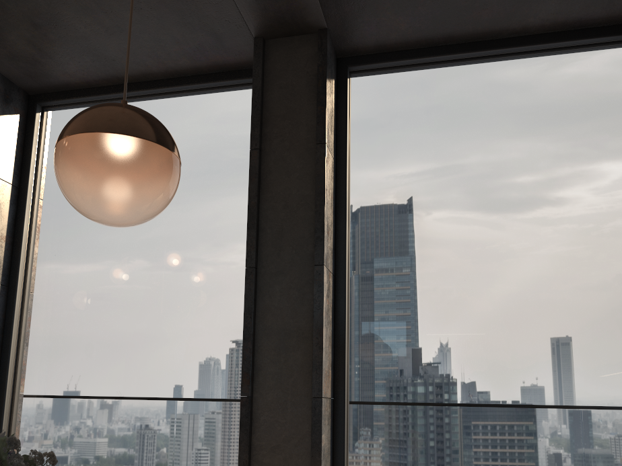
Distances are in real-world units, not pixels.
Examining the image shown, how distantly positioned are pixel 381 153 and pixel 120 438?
202 centimetres

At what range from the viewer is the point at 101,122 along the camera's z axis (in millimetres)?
1088

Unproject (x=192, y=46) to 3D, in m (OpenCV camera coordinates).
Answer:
(-0.62, -0.97, 3.22)

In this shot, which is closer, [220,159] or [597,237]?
[597,237]

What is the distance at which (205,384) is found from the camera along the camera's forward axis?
9.85 feet

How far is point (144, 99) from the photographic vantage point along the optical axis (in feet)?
11.7

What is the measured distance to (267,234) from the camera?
2.86 m

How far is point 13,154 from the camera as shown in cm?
353

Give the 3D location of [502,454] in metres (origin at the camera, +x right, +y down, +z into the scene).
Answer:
(0.86, 1.00, 2.60)

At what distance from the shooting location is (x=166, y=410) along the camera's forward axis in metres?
3.01

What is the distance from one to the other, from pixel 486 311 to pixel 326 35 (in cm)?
155

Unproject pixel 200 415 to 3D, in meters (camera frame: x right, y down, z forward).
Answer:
(-0.56, 0.94, 2.96)

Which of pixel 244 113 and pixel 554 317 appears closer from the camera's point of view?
pixel 554 317

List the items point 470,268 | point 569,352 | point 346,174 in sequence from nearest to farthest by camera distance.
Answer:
point 569,352 < point 470,268 < point 346,174

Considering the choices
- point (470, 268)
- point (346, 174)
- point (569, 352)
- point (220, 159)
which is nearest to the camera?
point (569, 352)

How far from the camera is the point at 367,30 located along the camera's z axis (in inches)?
121

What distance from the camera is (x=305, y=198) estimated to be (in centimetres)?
287

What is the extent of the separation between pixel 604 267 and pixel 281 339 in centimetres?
152

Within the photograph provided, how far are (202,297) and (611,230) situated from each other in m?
2.03

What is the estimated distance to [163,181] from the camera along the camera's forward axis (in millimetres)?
1132

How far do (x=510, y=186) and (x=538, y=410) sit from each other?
42.1 inches

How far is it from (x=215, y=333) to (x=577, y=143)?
2013mm

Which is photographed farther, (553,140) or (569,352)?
(553,140)
